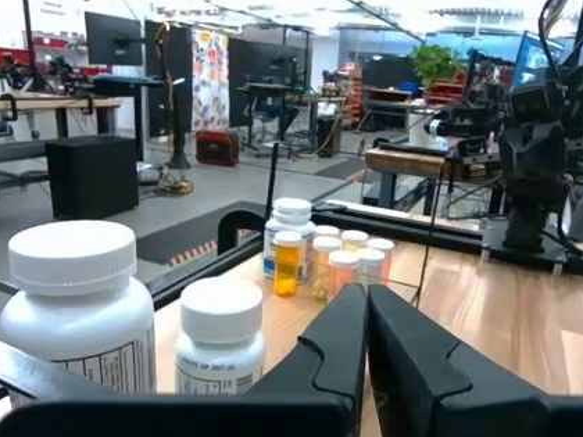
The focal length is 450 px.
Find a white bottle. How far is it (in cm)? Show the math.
Position in the image: (77, 315)
Edge pixels: (77, 221), (77, 372)
Span in pixels = 372 − 221 = 151 px
Real span ≈ 7.5 cm
Distance from the camera = focal length × real span ÷ span in pixels = 450 × 7.5 ÷ 151 = 22.4 cm
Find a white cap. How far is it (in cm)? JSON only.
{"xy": [71, 257], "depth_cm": 20.0}
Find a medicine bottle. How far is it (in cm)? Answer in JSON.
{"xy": [220, 344], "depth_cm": 25.0}
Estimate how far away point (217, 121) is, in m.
5.252
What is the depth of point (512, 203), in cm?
73.5
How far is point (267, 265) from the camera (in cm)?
48.9
